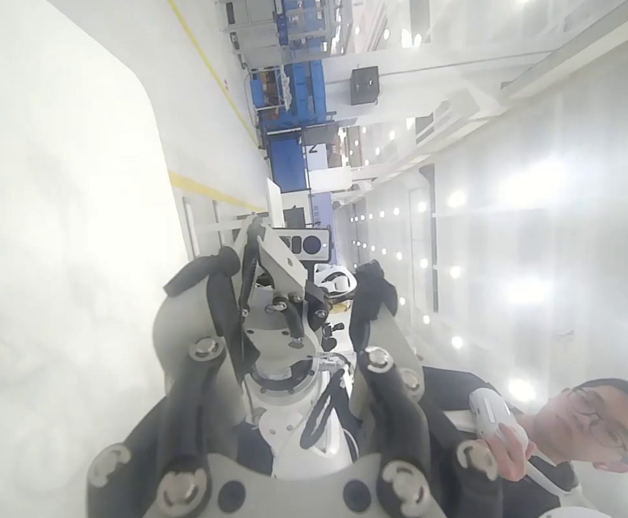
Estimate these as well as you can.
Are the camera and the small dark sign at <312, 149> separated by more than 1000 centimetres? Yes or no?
No
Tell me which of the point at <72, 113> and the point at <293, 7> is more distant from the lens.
point at <293, 7>
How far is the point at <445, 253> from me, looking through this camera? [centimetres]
606
